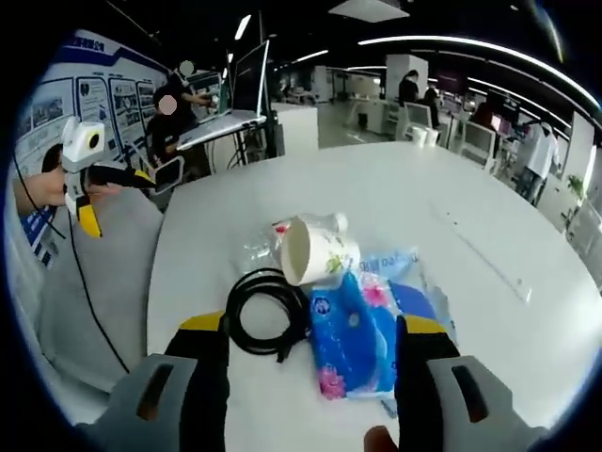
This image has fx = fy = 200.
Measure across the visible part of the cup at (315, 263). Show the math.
Actual size ≈ 6.1 cm
Edge pixels: (309, 282), (328, 231)
Size in pixels = √((328 − 309)² + (282 − 231)²) = 54 px
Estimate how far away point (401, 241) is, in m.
0.317
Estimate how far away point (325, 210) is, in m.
0.390
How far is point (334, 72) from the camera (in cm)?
403.6
